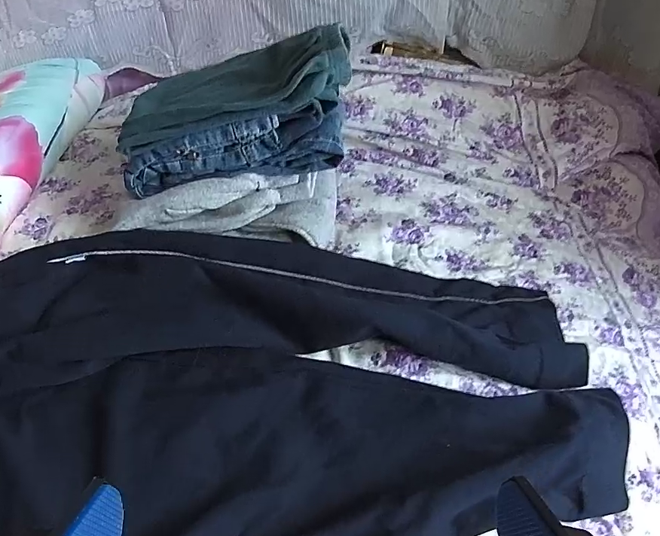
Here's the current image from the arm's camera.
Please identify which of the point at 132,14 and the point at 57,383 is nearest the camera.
The point at 57,383.
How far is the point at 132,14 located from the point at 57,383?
~0.624 m.
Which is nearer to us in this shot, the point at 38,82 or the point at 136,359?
The point at 136,359.
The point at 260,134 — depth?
~0.433 m.
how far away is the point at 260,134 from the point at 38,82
~0.465 m.
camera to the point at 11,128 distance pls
~0.513 m.
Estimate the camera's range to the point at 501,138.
~0.665 m.
